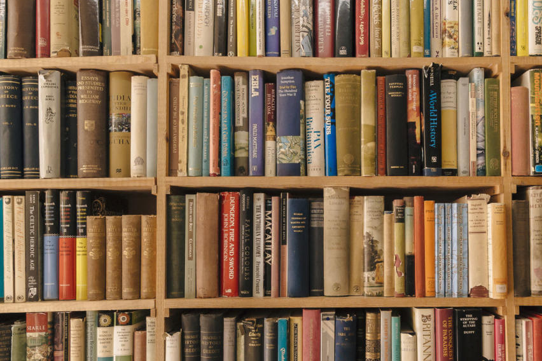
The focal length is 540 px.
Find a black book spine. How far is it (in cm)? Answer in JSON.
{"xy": [430, 119], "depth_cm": 115.3}
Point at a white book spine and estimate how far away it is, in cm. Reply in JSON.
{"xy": [49, 122], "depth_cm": 114.0}
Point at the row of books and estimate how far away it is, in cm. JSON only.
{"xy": [334, 246], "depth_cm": 114.5}
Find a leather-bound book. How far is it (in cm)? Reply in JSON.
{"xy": [91, 122], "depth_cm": 114.6}
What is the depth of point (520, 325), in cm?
114.2
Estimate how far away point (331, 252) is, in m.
1.144
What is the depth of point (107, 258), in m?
1.143
